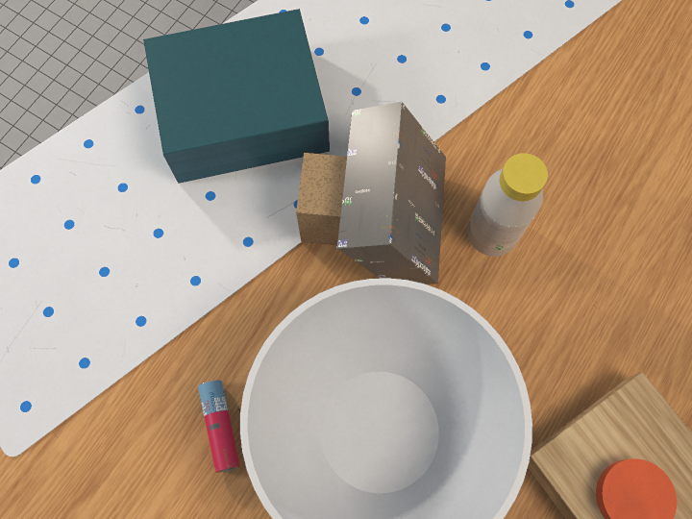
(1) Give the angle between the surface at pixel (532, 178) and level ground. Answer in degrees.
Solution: Approx. 0°
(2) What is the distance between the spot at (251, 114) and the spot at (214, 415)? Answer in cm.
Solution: Approx. 23.2 centimetres
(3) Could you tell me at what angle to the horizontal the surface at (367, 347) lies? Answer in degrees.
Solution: Approx. 60°
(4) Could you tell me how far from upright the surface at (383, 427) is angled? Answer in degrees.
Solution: Approx. 90°
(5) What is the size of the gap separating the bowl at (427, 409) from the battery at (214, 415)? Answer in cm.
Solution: Approx. 4.4 centimetres
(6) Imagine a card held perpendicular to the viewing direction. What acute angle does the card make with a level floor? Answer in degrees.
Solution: Approx. 18°
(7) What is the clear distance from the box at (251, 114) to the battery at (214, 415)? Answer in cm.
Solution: Approx. 17.2 centimetres
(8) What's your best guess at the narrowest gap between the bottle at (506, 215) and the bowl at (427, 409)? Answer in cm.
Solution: Approx. 7.6 centimetres
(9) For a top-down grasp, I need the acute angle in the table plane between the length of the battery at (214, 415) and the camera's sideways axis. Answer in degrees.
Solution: Approx. 75°
